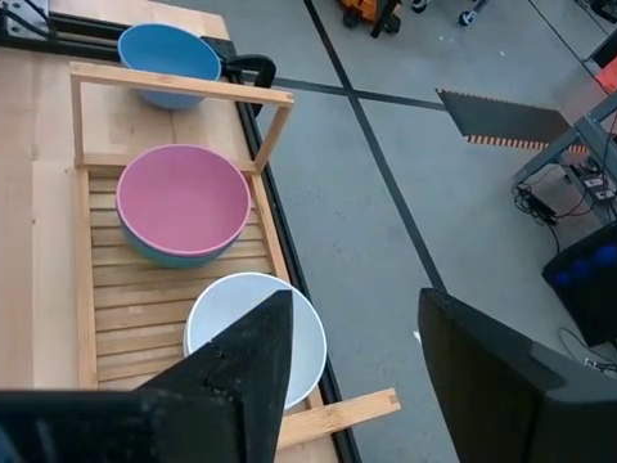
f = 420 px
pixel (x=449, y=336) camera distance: 85mm.
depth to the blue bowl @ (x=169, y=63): 681mm.
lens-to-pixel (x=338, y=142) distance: 2124mm.
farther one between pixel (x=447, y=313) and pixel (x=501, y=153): Pixel (x=501, y=153).
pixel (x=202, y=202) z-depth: 525mm.
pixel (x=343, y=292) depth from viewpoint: 1636mm.
